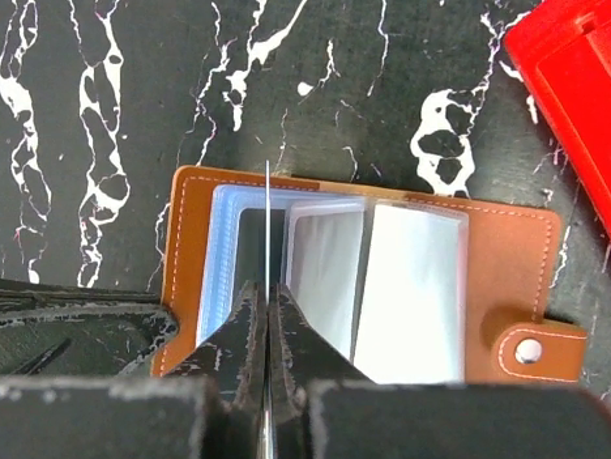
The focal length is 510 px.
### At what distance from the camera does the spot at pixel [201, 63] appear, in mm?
232

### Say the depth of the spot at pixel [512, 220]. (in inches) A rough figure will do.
8

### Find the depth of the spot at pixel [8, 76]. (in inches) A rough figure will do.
10

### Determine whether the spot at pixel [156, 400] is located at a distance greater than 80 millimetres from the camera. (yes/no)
No

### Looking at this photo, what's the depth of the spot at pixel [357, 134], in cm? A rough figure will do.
22

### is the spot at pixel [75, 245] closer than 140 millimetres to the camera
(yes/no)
No

